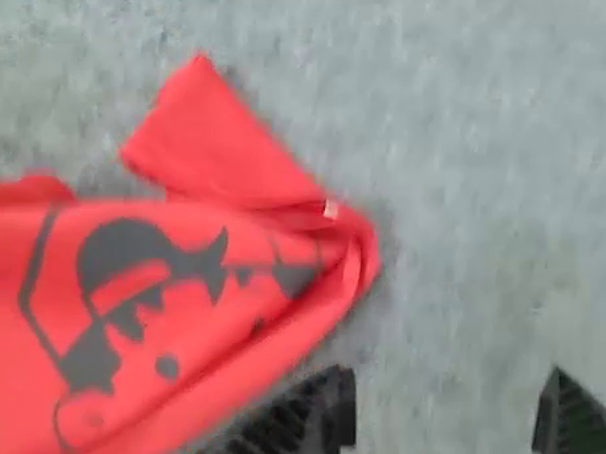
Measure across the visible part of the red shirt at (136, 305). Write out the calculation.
Real size ≈ 12.6 cm
Edge pixels: (68, 187), (206, 427)
Size in pixels = √((206 - 68)² + (427 - 187)²) = 277 px
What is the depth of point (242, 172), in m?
0.283
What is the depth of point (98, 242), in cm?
23.0
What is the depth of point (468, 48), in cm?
36.2
